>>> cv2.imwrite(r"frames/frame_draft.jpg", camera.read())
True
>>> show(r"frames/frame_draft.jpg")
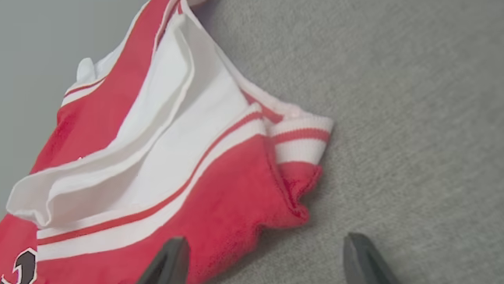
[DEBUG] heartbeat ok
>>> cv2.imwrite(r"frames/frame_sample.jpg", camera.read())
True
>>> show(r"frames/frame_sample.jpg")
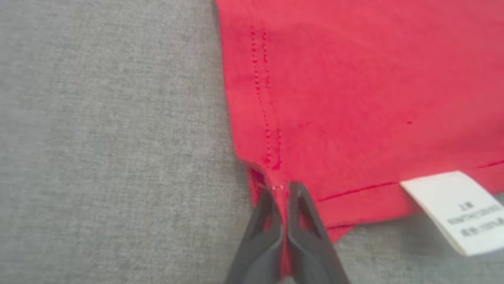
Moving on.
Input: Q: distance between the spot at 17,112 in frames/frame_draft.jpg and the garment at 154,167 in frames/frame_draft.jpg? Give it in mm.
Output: About 695mm.
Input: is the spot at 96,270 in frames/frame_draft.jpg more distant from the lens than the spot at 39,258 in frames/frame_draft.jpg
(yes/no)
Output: No.
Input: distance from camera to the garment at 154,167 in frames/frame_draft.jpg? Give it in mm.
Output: About 167mm.
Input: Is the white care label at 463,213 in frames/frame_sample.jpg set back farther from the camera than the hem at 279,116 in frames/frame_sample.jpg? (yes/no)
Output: No.
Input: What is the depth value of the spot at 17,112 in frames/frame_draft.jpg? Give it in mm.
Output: About 736mm.
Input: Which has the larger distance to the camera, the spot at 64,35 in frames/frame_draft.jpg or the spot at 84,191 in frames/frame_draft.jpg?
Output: The spot at 64,35 in frames/frame_draft.jpg.
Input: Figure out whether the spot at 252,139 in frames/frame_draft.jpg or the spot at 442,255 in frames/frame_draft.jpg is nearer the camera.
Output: The spot at 442,255 in frames/frame_draft.jpg.
